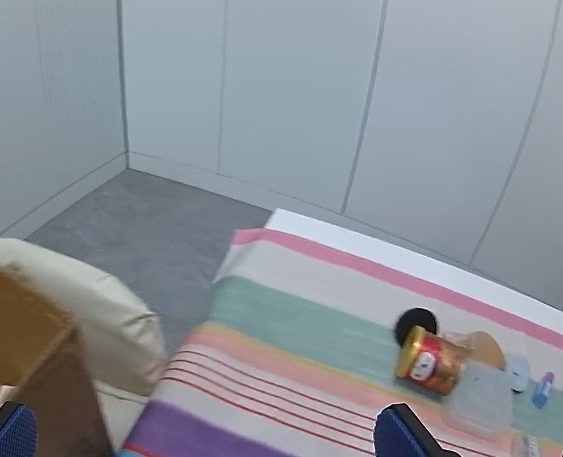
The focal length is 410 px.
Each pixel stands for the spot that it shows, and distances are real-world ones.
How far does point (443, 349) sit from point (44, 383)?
354 millimetres

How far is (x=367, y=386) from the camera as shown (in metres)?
0.385

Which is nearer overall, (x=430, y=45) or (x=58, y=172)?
(x=430, y=45)

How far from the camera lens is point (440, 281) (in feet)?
1.800

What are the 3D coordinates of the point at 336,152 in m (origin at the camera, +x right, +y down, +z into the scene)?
(0.179, -0.241, 1.261)

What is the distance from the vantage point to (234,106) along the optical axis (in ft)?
4.269

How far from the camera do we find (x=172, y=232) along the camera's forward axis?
1.286 meters

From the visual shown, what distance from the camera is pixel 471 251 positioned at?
1236mm

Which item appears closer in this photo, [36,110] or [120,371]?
[120,371]

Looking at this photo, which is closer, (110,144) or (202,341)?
(202,341)

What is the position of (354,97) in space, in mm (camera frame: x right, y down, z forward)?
(226, -388, 1148)

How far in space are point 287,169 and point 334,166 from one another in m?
0.163

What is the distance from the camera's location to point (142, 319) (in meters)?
0.354

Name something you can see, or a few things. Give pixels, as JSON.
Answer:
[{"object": "clear plastic box", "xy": [479, 400]}]

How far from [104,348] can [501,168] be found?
114.0 cm

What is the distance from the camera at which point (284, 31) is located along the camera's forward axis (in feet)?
3.656

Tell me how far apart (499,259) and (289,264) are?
990 mm

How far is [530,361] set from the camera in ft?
1.480
